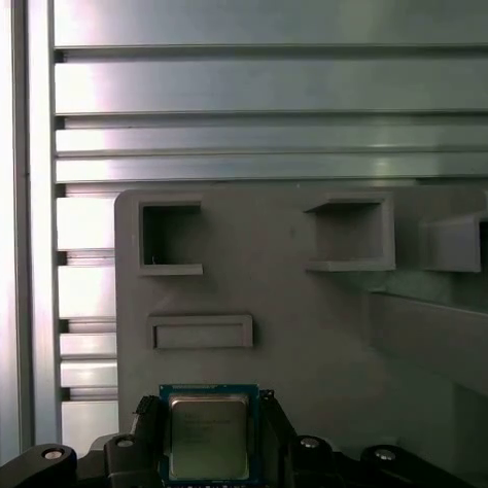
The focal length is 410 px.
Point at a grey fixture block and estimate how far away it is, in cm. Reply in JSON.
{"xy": [353, 221], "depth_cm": 22.4}
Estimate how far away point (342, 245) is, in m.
0.232
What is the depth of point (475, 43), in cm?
24.4
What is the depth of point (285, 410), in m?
0.234
